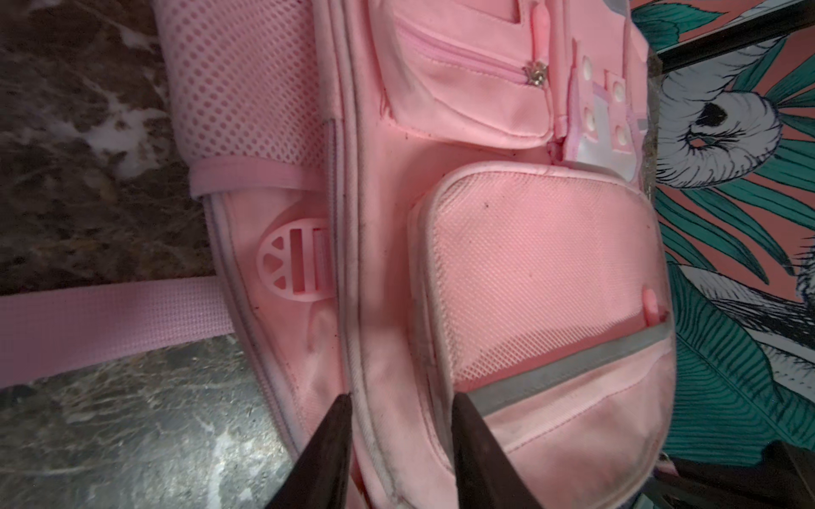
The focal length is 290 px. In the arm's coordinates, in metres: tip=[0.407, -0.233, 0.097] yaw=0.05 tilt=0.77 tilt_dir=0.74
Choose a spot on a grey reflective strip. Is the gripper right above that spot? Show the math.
Grey reflective strip: at (493, 396)
Spot straight below the gripper: (379, 397)
Gap right in the picture: about 0.042 m
Gap up in the picture: about -0.005 m
Picture right, in the arm's axes = (cos(yaw), sin(yaw)) = (cos(0.05), sin(0.05)) = (0.999, 0.050)
Picture up, in the arm's axes = (-sin(yaw), cos(yaw)) = (-0.050, 0.999)
Move = gap right * picture right + gap up * picture up = 0.042 * (0.999, 0.050) + (-0.005) * (-0.050, 0.999) = (0.042, -0.003) m
Target = tip + move = (0.407, -0.233) + (0.042, -0.003) = (0.449, -0.236) m
Distance to move = sqrt(0.042^2 + (-0.003)^2) = 0.042 m
Lined up (within 0.02 m)? 0.042 >= 0.02, so no
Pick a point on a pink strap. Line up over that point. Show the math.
Pink strap: at (69, 329)
Spot straight below the gripper: (379, 397)
Gap right in the picture: about -0.089 m
Gap up in the picture: about 0.022 m
Picture right, in the arm's axes = (cos(yaw), sin(yaw)) = (cos(0.05), sin(0.05)) = (0.999, 0.050)
Picture up, in the arm's axes = (-sin(yaw), cos(yaw)) = (-0.050, 0.999)
Move = gap right * picture right + gap up * picture up = -0.089 * (0.999, 0.050) + 0.022 * (-0.050, 0.999) = (-0.090, 0.018) m
Target = tip + move = (0.407, -0.233) + (-0.090, 0.018) = (0.317, -0.215) m
Distance to move = sqrt((-0.090)^2 + 0.018^2) = 0.092 m
Lined up already (within 0.02 m)? 0.092 >= 0.02, so no
